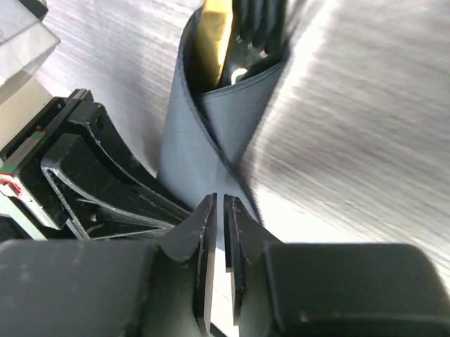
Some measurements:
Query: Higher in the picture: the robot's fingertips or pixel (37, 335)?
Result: The robot's fingertips.
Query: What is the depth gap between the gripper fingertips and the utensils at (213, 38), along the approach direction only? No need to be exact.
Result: 4 cm.
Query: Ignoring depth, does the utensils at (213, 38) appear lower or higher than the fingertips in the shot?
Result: Higher.
